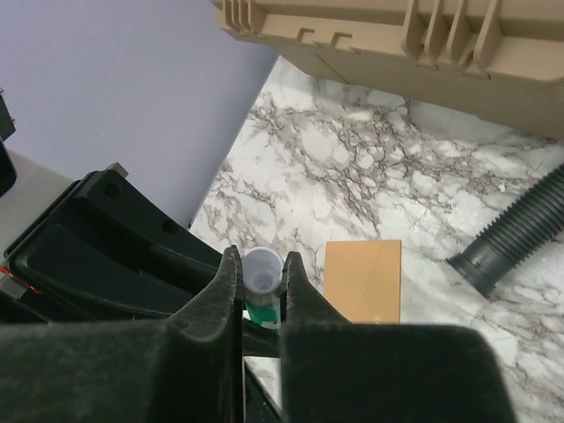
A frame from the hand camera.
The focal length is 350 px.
- Guess how far the teal-and-white glue stick is from the lens. (Unit: cm) Leave out the unit.
= 13
